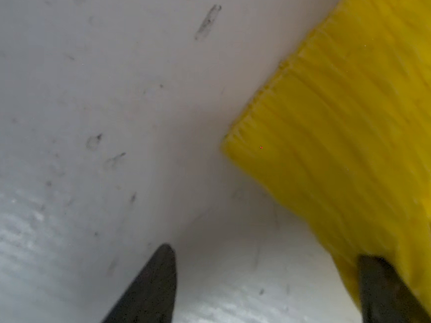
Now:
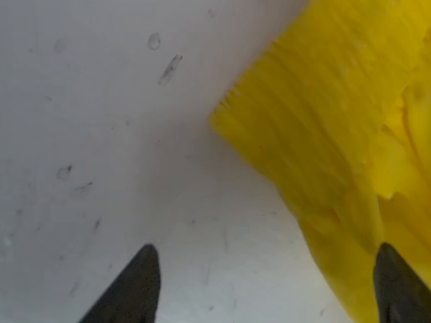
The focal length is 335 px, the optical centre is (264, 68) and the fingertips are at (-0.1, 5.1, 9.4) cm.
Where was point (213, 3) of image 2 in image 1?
out of view
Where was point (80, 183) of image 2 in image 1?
[112, 153]
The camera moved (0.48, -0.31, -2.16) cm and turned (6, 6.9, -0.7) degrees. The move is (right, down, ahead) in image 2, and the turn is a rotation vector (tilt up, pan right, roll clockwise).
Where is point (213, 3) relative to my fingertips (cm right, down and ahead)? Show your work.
Same point in image 1: out of view, so can't triangulate
Depth ≈ 12.8 cm
Right of the camera ≈ -1.9 cm
Down from the camera ≈ -2.3 cm
From the fingertips = (right, down, depth) - fingertips = (-1.9, -2.3, 12.8) - (-0.1, 5.1, 9.4) = (-1.8, -7.4, 3.4) cm
If I closed now, would that point be between the fingertips? no
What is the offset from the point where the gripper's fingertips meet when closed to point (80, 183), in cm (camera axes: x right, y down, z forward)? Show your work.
Same point in image 1: (112, 153)
Lens distortion: small
Corrected for the turn = (112, 153) rotated by (-6, -6.9, 0.7) degrees = (52, 196)
Shift in x = 52 - 80 = -28 px
Pixels from centre = 52 - 264 = -212 px
Depth = (focal length * move right - pixels from centre * move ahead) / shift = (335 * 0.48 - (-212) * (-2.16)) / (-28) = (160.8 - 457.92) / (-28) = -297.12 / (-28) = 10.6 cm
Right of the camera ≈ -5.8 cm
Down from the camera ≈ 3.4 cm
From the fingertips = (right, down, depth) - fingertips = (-5.8, 3.4, 10.6) - (-0.1, 5.1, 9.4) = (-5.7, -1.7, 1.2) cm
If I closed now, would that point be between the fingertips? no
